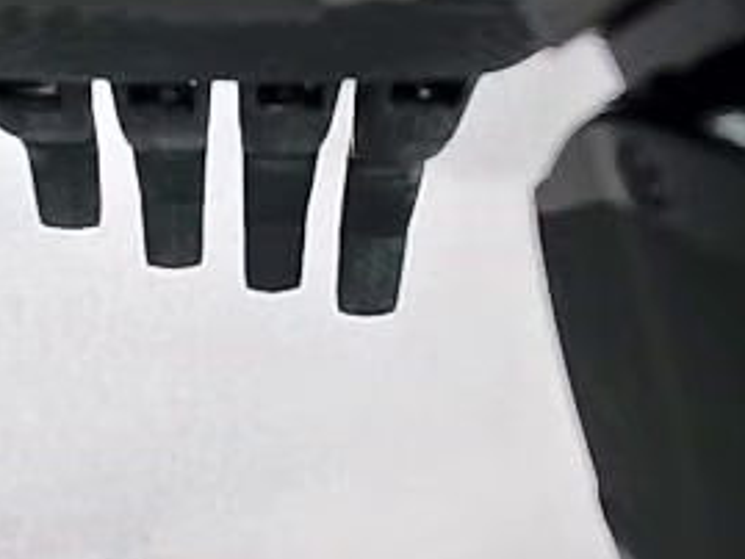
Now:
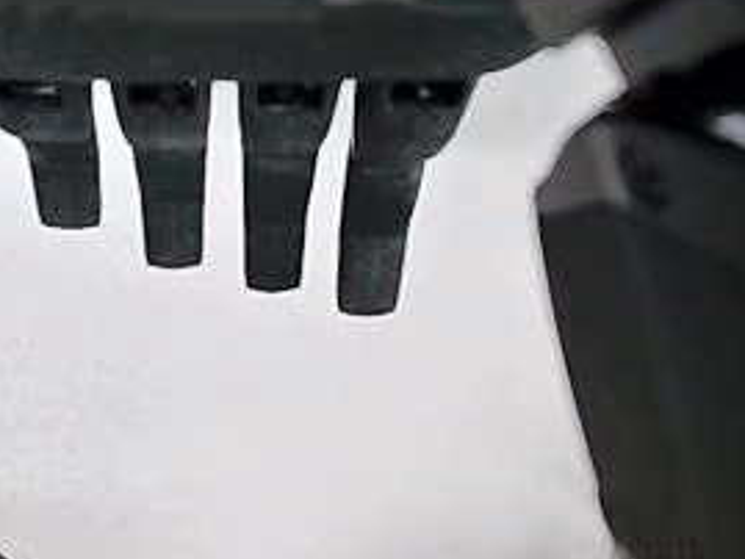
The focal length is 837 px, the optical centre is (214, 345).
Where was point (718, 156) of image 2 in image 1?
on the gripper
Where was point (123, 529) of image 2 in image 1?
out of view
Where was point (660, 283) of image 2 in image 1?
on the gripper
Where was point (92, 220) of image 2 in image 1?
on the gripper
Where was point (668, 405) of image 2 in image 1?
on the gripper
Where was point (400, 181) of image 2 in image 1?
on the gripper
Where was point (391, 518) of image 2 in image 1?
out of view
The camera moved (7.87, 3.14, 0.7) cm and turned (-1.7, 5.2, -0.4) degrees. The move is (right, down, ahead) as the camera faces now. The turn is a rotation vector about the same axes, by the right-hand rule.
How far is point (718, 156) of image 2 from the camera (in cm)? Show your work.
Match in image 1: it moves with the camera, so can't triangulate
Depth ~ 6.4 cm
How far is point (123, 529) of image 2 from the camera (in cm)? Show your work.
Match in image 1: out of view, so can't triangulate
Depth ~ 84.0 cm
